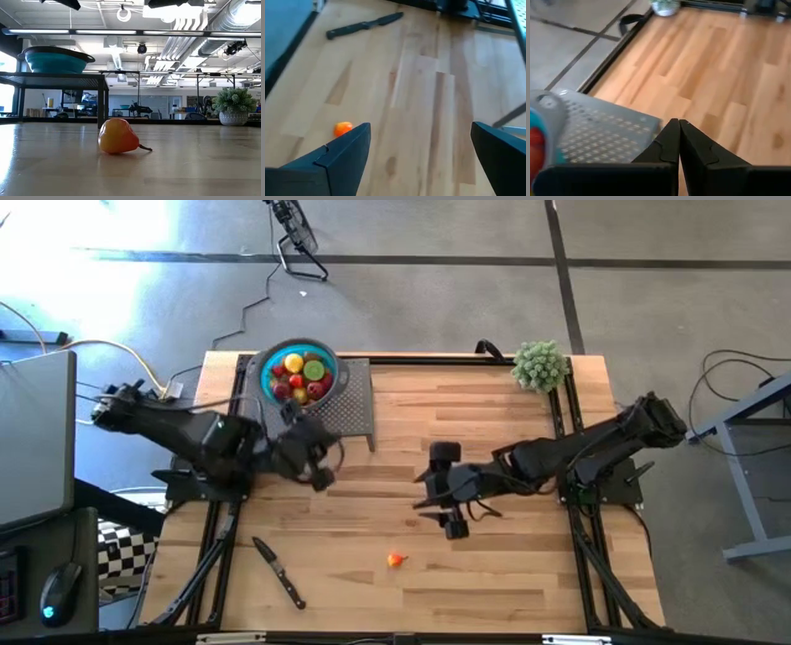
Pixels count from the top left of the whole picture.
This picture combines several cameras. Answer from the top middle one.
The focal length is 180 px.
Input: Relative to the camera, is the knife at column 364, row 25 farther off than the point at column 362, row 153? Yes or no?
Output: Yes
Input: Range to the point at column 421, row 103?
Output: The point at column 421, row 103 sits about 36.6cm away.
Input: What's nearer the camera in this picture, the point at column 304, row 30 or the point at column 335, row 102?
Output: The point at column 335, row 102, by the look of it.
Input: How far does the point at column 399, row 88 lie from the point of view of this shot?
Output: I'd estimate 37.9cm.
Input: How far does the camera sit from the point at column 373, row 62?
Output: 40.7cm or so.
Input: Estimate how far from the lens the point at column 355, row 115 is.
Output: 34.3cm.
